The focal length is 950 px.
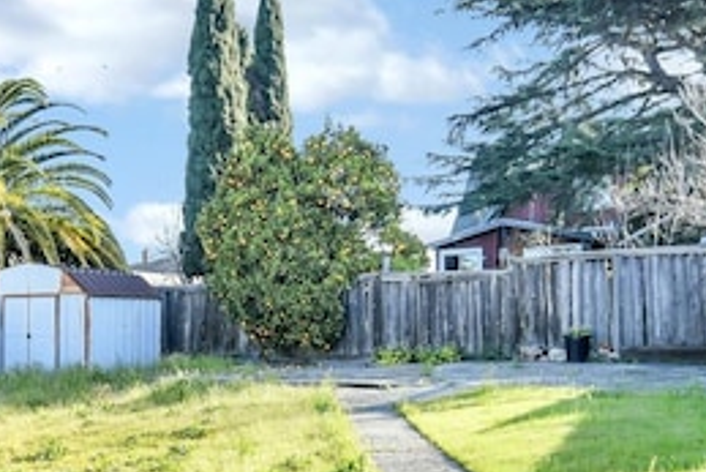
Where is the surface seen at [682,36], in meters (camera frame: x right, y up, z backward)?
(7.01, 4.20, -22.33)

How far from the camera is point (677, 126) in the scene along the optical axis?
21246 mm

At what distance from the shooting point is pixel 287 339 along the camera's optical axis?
17.7 m

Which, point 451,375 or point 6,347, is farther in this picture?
point 6,347

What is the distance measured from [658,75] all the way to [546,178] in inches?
139

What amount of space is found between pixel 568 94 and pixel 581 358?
9.04m

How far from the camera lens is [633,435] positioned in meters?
7.21

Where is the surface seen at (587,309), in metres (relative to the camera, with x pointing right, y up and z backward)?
(3.74, -1.25, -15.97)

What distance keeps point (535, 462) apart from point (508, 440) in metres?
0.97

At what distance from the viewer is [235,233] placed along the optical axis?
17615 millimetres

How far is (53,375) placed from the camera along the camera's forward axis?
49.8 feet

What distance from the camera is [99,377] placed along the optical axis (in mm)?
14776

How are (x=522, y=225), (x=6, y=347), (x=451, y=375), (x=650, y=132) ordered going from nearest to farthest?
(x=451, y=375) → (x=6, y=347) → (x=650, y=132) → (x=522, y=225)

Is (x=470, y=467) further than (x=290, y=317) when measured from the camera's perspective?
No

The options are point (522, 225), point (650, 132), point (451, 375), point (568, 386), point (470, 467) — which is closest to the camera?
point (470, 467)

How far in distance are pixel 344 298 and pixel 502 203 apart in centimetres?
574

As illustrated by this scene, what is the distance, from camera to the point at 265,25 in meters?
25.0

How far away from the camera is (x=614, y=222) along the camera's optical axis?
2187 centimetres

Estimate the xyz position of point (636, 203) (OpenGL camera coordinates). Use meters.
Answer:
(5.22, 0.53, -18.82)

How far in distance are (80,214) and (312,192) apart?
856 centimetres

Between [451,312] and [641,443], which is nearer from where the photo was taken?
[641,443]

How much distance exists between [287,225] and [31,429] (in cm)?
838

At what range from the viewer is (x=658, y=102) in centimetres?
2274
